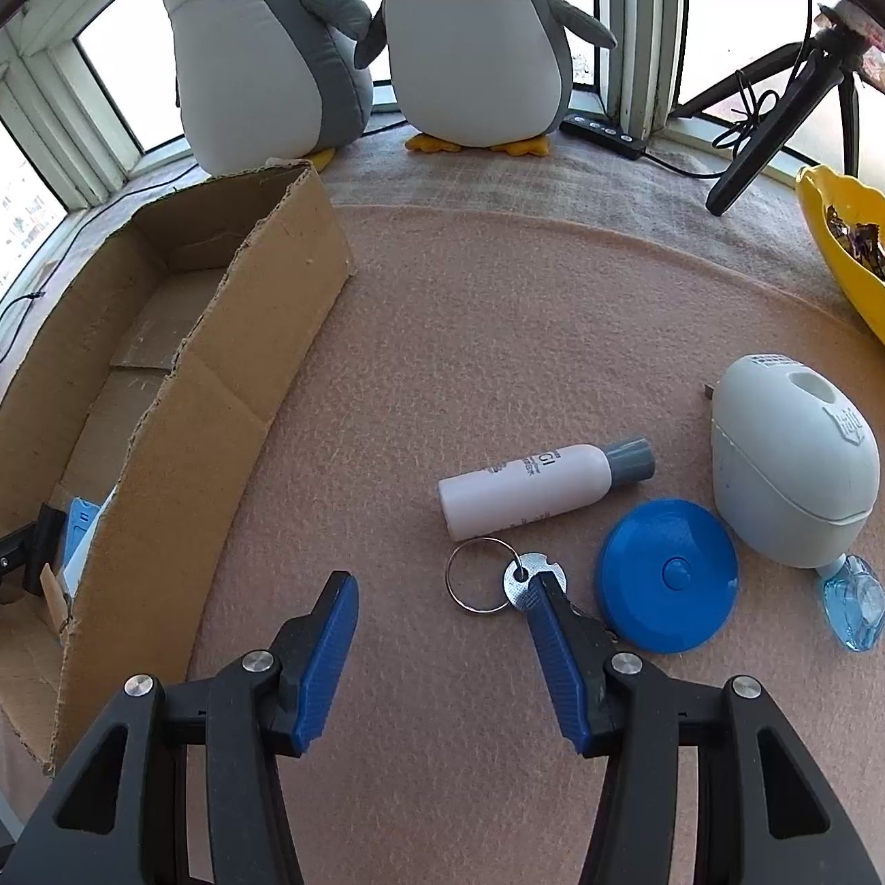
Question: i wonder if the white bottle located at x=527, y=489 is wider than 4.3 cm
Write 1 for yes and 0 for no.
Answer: 0

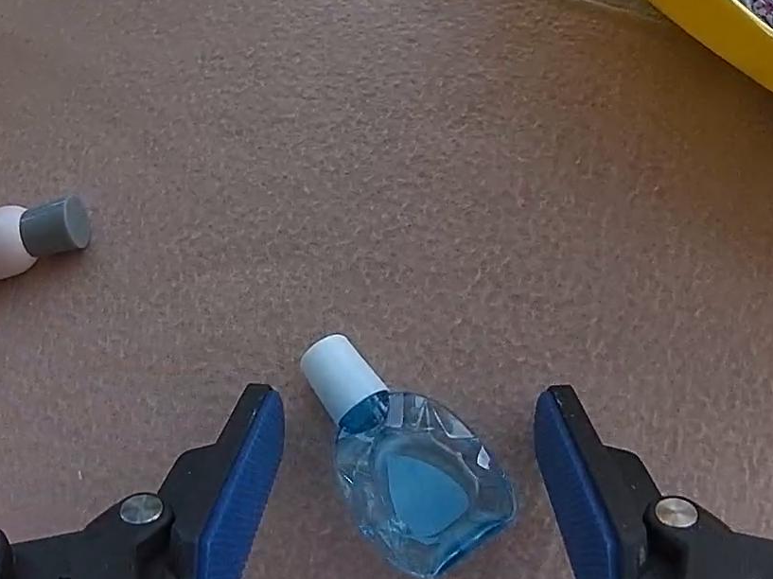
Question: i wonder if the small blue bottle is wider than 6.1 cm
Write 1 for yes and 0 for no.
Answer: 0

